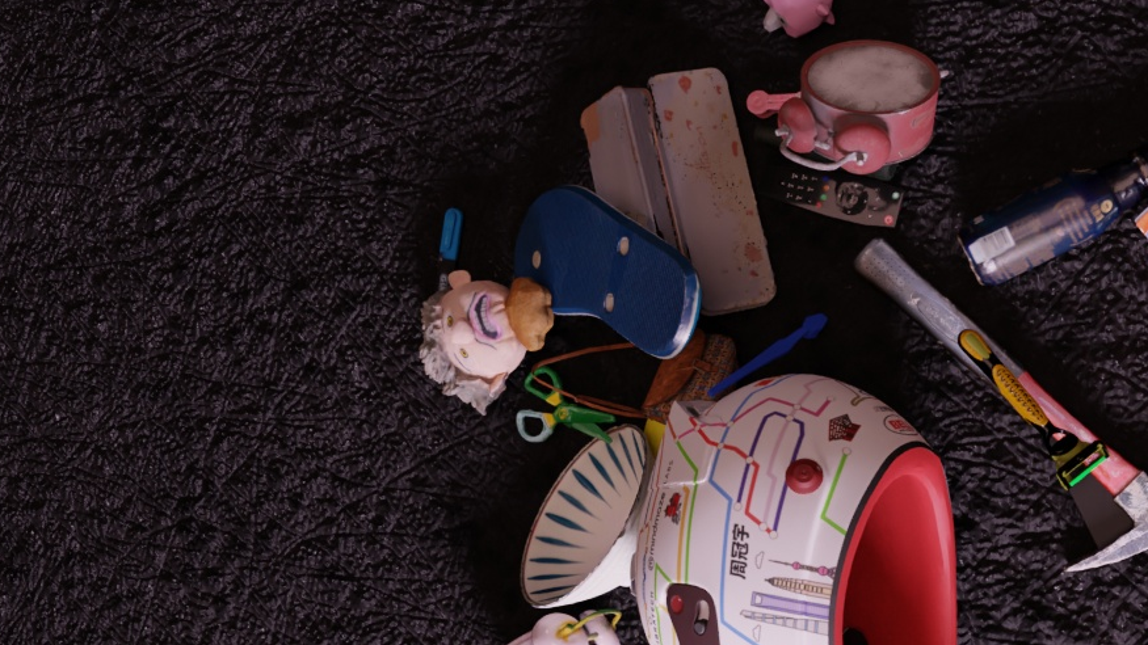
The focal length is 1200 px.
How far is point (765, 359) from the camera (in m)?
0.96
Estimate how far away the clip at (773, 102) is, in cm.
103.2
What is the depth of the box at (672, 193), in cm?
106.6
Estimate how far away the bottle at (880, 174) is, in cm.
101.9
